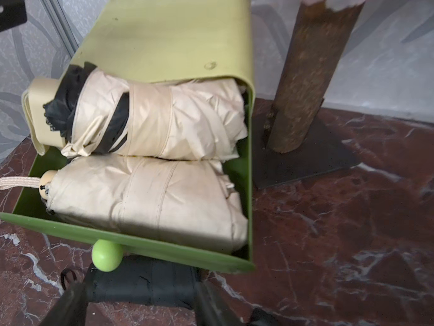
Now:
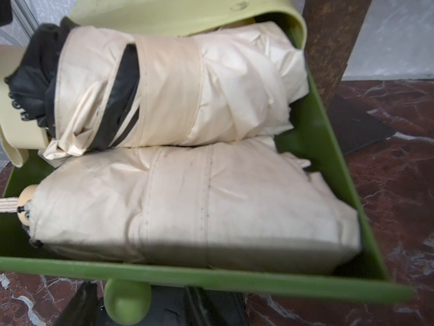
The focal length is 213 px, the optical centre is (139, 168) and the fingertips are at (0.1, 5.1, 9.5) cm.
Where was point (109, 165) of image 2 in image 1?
[105, 167]
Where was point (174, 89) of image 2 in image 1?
[151, 125]
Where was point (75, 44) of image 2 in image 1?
[90, 88]
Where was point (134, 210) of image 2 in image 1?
[117, 199]
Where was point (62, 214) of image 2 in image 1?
[70, 195]
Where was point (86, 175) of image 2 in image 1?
[89, 171]
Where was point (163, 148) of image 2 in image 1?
[144, 159]
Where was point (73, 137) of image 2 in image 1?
[82, 146]
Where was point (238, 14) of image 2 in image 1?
[207, 72]
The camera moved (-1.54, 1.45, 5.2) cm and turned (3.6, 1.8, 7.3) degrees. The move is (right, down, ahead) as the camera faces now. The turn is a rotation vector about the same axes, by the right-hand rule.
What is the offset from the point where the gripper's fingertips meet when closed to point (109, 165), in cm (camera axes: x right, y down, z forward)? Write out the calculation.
In image 1: (105, 167)
Lens distortion: small
Corrected for the turn = (105, 167) rotated by (-3.6, -1.8, -7.3) degrees = (99, 185)
Disparity in y = 185 - 165 = 20 px
Pixels from centre = 185 - 168 = 17 px
Depth = (focal length * move down - pixels from centre * move ahead) / disparity = (213 * 1.45 - 17 * 5.2) / 20 = (308.85 - 88.4) / 20 = 220.45 / 20 = 11.0 cm
Right of the camera = (x - centre x) * depth / focal length = (109 - 139) * 11.0 / 213 = -1.5 cm
Down from the camera = (y - centre y) * depth / focal length = (165 - 168) * 11.0 / 213 = -0.2 cm
From the fingertips = (right, down, depth) - fingertips = (-1.5, -0.2, 11.0) - (0.1, 5.1, 9.5) = (-1.6, -5.3, 1.5) cm
Would closing now pinch that exact spot? no
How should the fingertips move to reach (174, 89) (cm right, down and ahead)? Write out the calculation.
In image 1: (151, 125)
Lens distortion: small
Corrected for the turn = (151, 125) rotated by (-3.6, -1.8, -7.3) degrees = (140, 138)
Disparity in y = 138 - 89 = 49 px
Pixels from centre = 138 - 168 = -30 px
Depth = (focal length * move down - pixels from centre * move ahead) / disparity = (213 * 1.45 - (-30) * 5.2) / 49 = (308.85 - (-156)) / 49 = 464.85 / 49 = 9.5 cm
Right of the camera: about 1.6 cm
Down from the camera: about -3.3 cm
From the fingertips = (right, down, depth) - fingertips = (1.6, -3.3, 9.5) - (0.1, 5.1, 9.5) = (1.5, -8.4, 0.0) cm
Would closing now pinch that exact spot? no
